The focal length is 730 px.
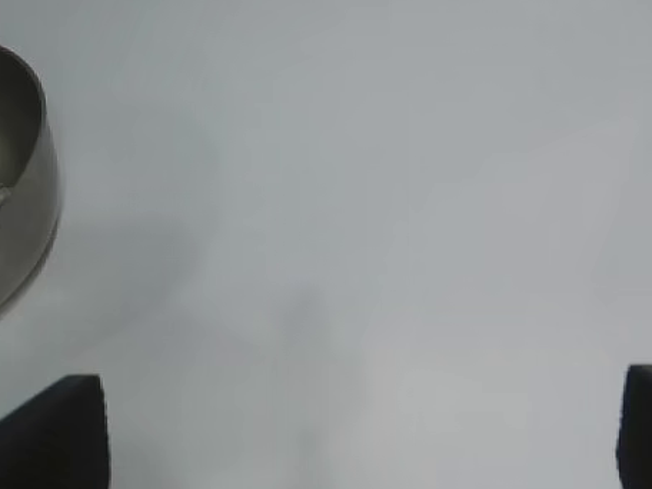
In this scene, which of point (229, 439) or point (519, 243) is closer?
point (229, 439)

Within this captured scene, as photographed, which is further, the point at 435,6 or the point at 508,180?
the point at 435,6

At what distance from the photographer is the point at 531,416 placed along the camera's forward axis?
32.4 centimetres

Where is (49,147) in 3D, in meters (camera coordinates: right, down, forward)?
(-0.140, -0.049, 0.377)

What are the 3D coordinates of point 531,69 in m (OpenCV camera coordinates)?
(0.134, -0.115, 0.477)

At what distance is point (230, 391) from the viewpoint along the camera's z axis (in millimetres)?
341

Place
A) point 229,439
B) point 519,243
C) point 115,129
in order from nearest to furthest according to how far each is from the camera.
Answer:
point 229,439
point 519,243
point 115,129

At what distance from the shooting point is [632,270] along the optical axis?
370 millimetres

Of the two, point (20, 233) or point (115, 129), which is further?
point (115, 129)

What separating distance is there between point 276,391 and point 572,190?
7.88 inches

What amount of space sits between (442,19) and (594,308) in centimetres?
25.6

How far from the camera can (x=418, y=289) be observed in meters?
0.371

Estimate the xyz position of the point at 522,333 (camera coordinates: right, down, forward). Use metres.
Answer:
(0.095, 0.043, 0.351)

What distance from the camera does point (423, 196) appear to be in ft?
1.354

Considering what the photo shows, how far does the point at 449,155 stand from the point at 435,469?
0.634 feet

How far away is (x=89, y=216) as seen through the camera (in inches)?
16.40

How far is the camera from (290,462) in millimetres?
317

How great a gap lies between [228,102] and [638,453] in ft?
1.306

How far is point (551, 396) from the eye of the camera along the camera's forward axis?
32.9 centimetres

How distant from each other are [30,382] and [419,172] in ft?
0.762

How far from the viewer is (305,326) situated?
0.361m

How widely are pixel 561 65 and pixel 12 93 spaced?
0.336 metres

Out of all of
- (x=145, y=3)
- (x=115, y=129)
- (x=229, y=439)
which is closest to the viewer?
(x=229, y=439)
